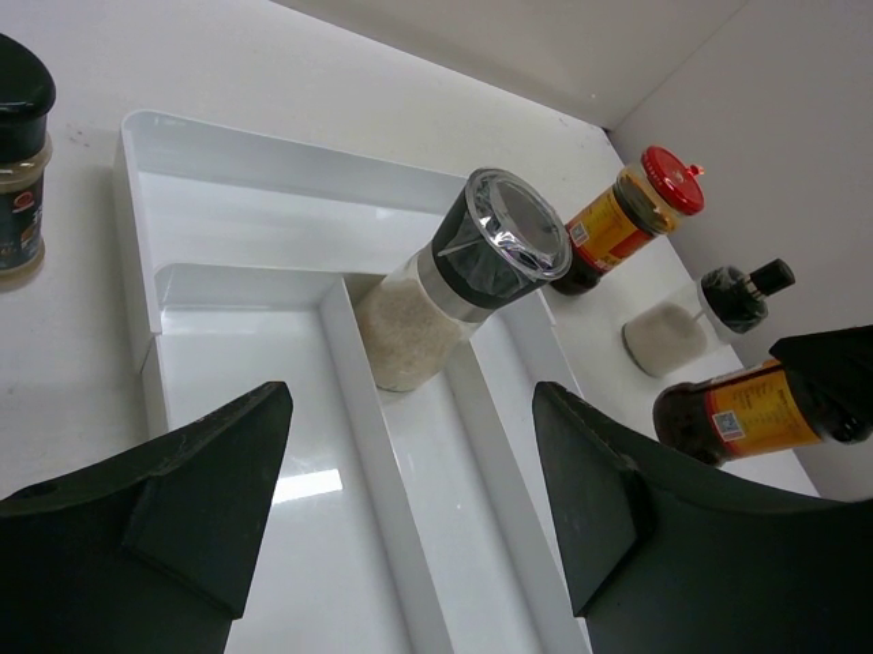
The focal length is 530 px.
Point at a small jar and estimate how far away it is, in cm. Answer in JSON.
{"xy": [498, 245], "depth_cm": 22.5}
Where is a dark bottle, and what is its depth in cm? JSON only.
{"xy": [808, 395], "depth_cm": 31.0}
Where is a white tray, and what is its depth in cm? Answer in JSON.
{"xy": [411, 534], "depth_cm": 25.5}
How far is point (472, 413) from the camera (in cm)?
33.5
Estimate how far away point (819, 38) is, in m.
0.62
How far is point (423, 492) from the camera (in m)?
0.30
